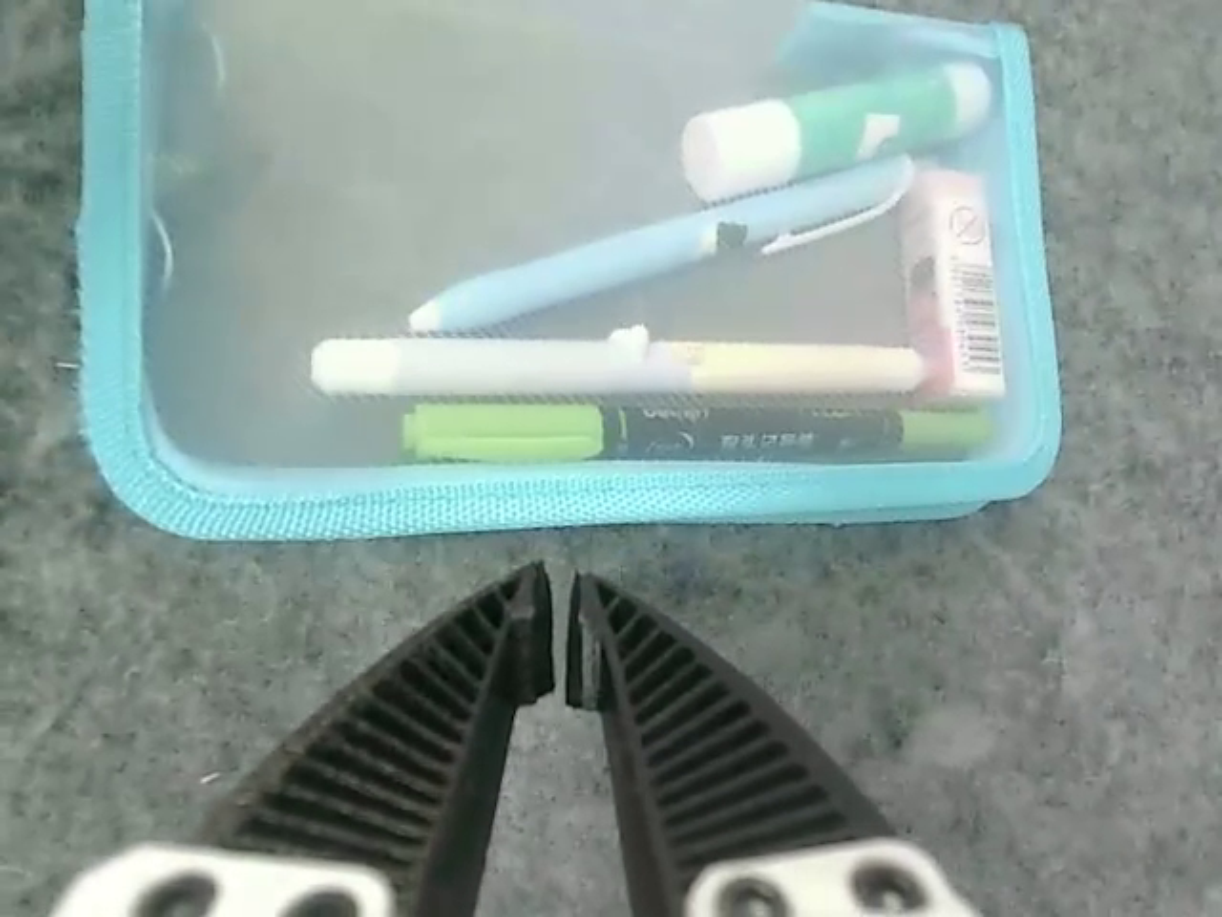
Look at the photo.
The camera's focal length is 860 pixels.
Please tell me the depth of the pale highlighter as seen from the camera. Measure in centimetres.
19.2
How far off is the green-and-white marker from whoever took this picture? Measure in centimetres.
22.2
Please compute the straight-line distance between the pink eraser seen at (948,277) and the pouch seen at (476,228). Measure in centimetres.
12.1
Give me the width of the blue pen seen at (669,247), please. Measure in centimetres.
1.3
